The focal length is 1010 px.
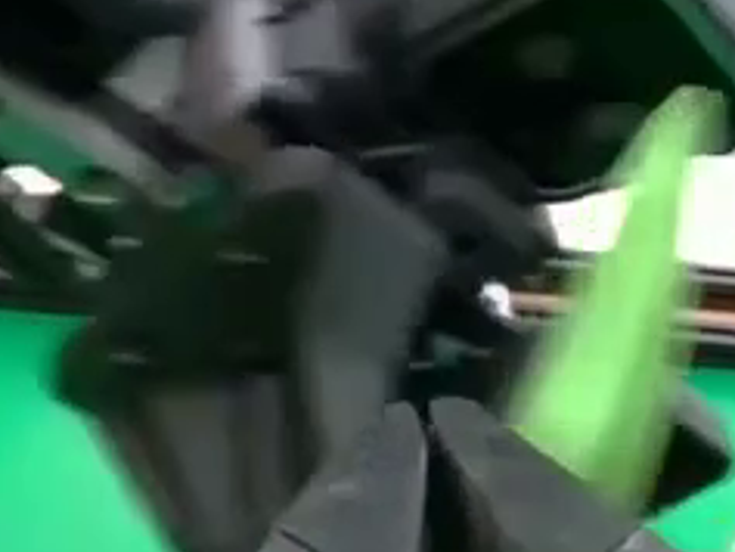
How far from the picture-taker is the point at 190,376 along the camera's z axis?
0.151 metres

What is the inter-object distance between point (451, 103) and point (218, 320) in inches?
2.15

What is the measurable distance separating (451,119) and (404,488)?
0.100 meters

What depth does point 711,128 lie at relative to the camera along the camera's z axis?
0.565 ft

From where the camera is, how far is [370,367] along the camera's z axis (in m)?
0.143

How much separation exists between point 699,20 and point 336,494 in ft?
0.354

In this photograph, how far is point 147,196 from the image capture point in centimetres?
14.6

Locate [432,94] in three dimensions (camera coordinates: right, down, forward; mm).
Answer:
(10, -30, 166)

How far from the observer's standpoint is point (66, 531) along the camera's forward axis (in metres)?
0.362

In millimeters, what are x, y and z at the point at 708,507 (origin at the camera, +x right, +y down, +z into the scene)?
(150, 102, 455)

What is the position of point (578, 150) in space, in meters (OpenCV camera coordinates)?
(0.037, -0.022, 0.180)

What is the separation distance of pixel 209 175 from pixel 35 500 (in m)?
0.263

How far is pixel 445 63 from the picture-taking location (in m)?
0.164

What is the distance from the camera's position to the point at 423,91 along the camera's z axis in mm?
165

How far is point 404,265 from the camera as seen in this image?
5.61 inches

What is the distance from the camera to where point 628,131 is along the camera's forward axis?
0.578ft
